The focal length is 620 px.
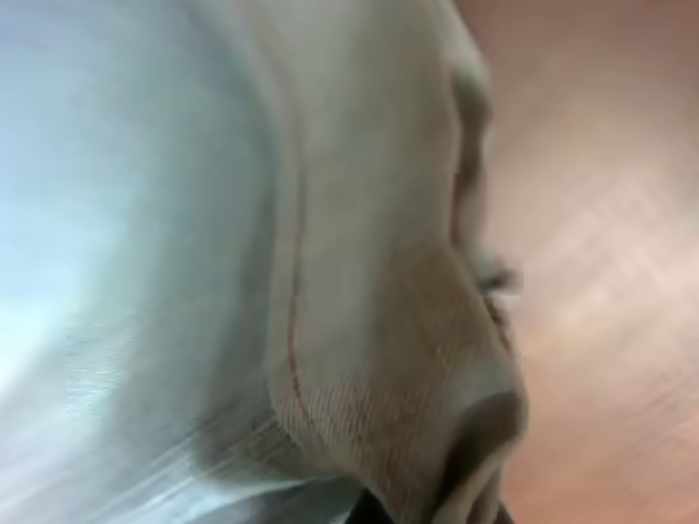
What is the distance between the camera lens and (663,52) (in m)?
0.11

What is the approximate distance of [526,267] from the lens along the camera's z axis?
0.14 meters

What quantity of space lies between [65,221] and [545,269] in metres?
0.11

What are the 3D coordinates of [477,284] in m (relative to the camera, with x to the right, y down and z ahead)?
(0.030, 0.005, 0.140)

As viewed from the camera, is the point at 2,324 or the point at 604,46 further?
the point at 2,324

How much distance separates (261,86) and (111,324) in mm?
74

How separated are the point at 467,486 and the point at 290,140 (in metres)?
0.08

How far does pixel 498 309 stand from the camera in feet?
0.47

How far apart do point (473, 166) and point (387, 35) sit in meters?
0.03

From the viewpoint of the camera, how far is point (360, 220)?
136 millimetres

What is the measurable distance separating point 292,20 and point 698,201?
0.09 meters

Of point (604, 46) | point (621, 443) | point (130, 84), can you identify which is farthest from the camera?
point (621, 443)

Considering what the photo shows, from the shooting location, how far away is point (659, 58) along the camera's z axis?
0.363ft

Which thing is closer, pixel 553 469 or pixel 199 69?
pixel 199 69

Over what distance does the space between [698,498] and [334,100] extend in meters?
0.15

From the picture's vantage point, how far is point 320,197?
13.6 cm

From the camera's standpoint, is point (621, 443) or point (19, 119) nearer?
point (19, 119)

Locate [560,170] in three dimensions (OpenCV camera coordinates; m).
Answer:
(0.044, -0.019, 0.125)

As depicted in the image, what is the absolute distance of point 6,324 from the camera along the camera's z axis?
16.7 centimetres

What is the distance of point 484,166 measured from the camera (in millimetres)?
128

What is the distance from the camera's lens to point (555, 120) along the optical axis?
0.394ft

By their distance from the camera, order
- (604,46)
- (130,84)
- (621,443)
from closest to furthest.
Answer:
(604,46) < (130,84) < (621,443)

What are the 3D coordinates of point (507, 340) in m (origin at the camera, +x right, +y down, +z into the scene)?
(0.039, 0.019, 0.147)
